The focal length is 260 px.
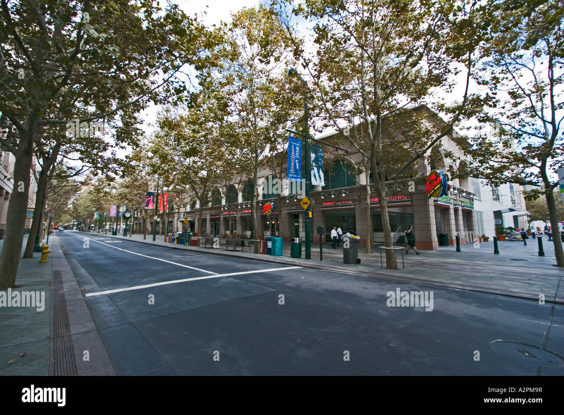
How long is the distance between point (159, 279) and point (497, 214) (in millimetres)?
46349

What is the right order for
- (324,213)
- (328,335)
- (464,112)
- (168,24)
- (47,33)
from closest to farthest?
(328,335)
(47,33)
(168,24)
(464,112)
(324,213)

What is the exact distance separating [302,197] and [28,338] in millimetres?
26350

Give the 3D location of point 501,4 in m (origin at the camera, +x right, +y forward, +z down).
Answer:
(6.78, 7.89, -6.25)

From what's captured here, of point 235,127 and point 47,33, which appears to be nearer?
point 47,33

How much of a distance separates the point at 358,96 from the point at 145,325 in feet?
39.0

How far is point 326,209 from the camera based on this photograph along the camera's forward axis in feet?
87.0

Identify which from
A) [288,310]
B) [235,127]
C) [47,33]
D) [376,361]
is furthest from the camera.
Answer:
[235,127]

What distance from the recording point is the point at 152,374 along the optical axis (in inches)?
114

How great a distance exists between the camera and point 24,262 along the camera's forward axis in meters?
11.8

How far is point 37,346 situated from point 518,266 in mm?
15841

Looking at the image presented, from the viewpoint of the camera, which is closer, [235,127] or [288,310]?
[288,310]

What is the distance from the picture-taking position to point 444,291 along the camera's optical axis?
721 cm

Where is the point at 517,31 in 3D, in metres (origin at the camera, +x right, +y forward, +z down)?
(9.34, 10.12, -6.96)

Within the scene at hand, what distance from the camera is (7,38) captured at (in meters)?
5.65

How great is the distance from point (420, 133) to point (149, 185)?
3493cm

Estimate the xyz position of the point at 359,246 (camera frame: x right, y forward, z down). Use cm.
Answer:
(684, 2245, 339)

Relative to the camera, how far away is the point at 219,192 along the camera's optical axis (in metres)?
32.5

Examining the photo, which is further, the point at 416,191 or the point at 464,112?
the point at 416,191

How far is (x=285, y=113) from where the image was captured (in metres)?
14.2

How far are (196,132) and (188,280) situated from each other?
43.3 ft

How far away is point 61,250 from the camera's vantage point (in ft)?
63.7

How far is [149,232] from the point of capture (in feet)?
232
